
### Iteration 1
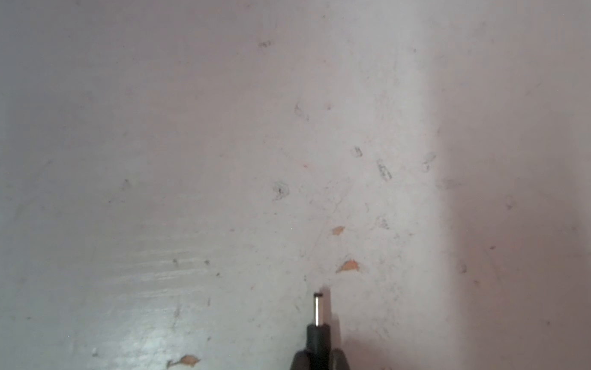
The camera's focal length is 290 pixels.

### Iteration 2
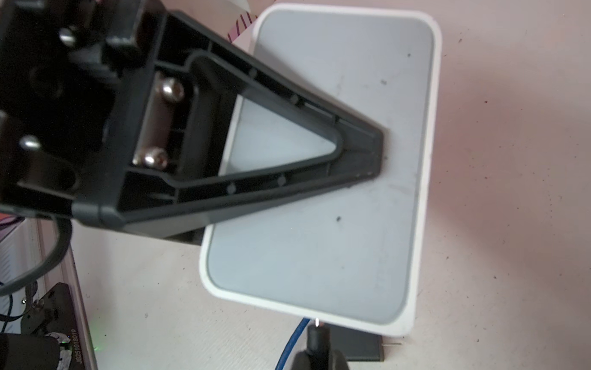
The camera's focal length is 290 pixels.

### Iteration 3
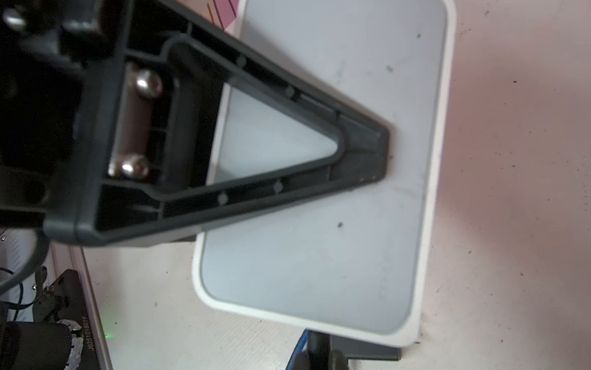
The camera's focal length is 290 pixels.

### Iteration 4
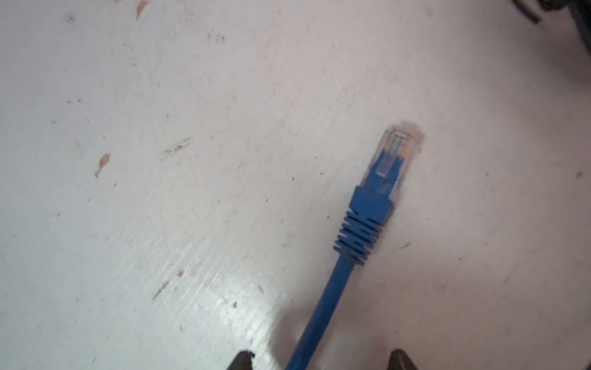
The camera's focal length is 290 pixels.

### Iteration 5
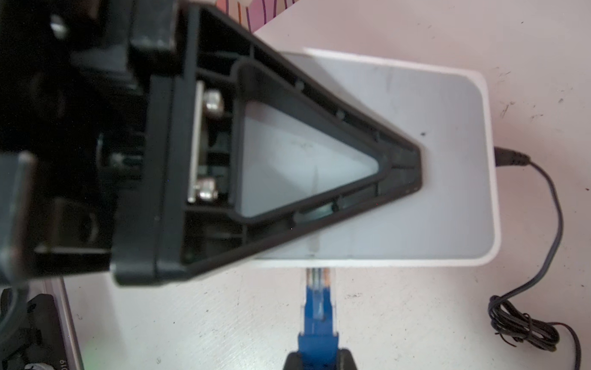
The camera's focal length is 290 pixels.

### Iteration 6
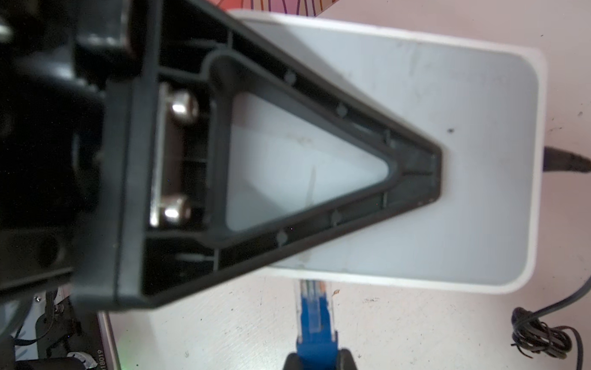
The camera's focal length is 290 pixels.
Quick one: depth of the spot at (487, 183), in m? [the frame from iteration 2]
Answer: roughly 0.247 meters
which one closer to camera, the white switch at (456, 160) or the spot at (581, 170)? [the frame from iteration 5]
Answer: the white switch at (456, 160)
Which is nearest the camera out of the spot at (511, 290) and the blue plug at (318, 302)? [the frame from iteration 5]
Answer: the blue plug at (318, 302)
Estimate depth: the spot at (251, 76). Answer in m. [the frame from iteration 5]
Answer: roughly 0.083 meters
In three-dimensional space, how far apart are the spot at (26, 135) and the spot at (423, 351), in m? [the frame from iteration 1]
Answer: roughly 0.161 meters
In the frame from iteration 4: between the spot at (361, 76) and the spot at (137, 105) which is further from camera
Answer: the spot at (137, 105)
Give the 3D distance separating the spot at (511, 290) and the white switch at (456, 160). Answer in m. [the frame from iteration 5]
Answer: roughly 0.197 meters
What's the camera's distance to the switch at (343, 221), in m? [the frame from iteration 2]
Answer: roughly 0.092 meters
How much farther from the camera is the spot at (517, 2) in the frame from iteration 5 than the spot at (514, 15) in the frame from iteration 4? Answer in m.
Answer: 0.244 meters
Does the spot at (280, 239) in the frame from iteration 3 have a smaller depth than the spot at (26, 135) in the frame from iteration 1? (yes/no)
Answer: yes
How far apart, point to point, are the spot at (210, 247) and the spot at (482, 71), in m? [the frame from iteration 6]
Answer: roughly 0.090 meters
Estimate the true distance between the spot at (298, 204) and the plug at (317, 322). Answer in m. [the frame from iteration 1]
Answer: roughly 0.039 meters
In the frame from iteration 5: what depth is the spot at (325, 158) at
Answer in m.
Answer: roughly 0.094 meters
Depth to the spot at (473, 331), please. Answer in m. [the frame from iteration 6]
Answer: roughly 0.232 meters
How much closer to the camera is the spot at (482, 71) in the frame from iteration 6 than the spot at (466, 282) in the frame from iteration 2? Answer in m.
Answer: 0.134 meters
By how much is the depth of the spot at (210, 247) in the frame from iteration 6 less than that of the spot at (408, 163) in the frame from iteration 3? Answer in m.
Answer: 0.020 meters
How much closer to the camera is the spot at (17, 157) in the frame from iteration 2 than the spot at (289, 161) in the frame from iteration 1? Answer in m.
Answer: 0.028 meters
